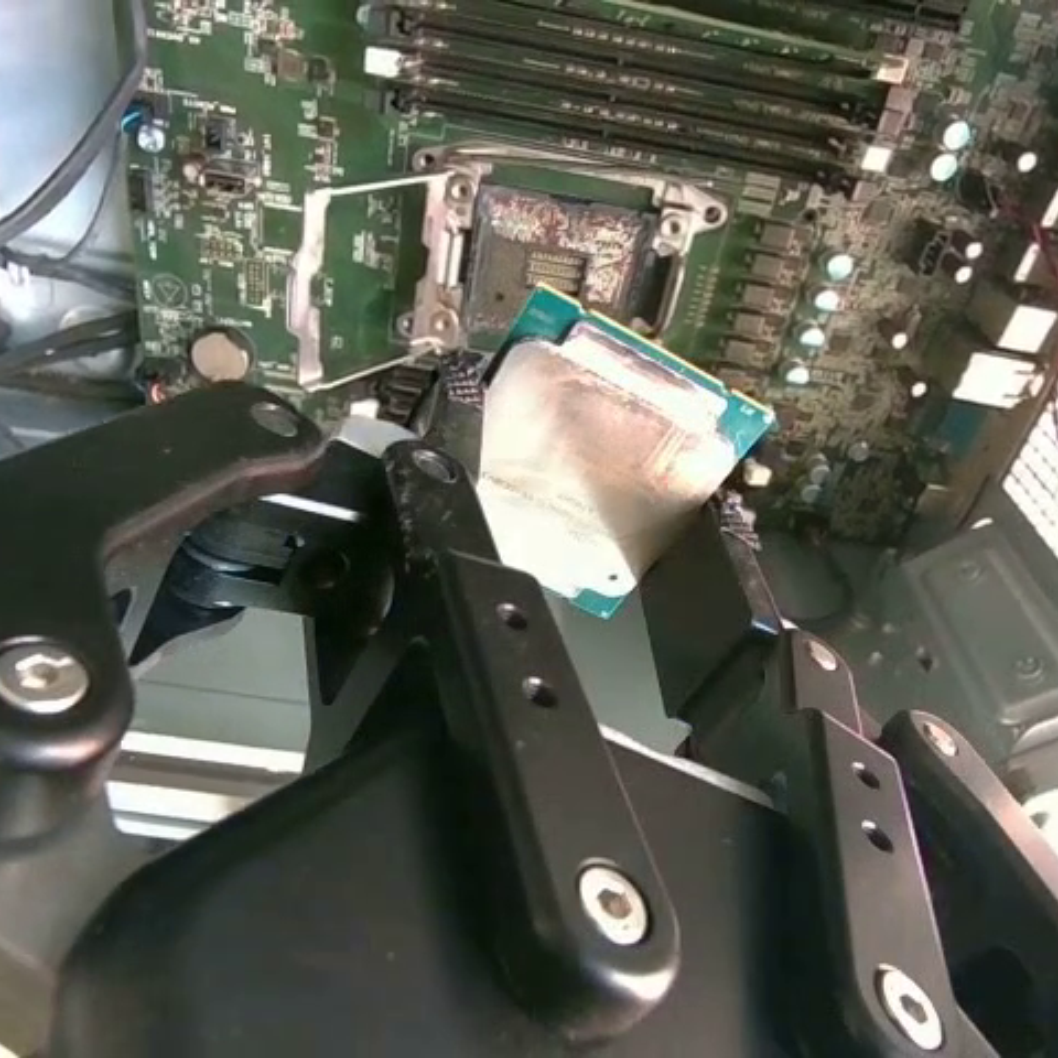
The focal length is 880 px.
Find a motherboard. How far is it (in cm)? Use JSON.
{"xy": [774, 186], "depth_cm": 28.0}
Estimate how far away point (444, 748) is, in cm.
7.6
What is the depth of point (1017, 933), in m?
0.090
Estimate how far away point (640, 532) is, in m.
0.149
